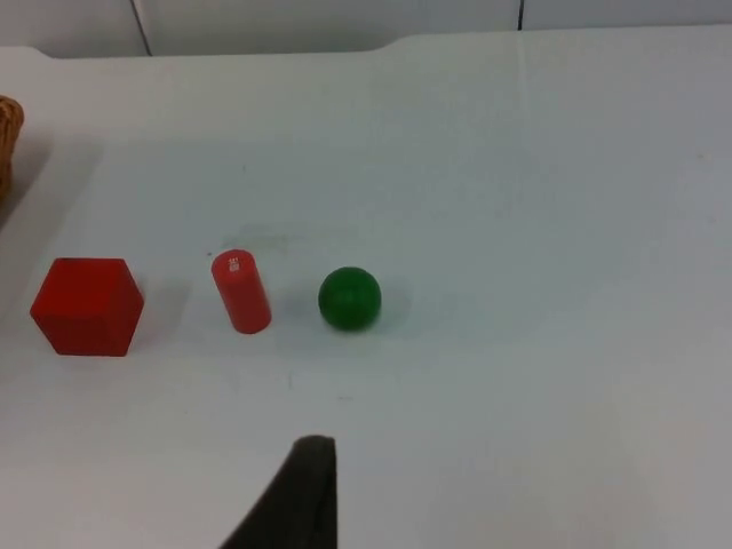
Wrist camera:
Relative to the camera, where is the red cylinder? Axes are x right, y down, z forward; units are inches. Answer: (-3.3, -0.6, 17.6)
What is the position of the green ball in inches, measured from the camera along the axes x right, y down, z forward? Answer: (-0.4, 0.1, 18.1)
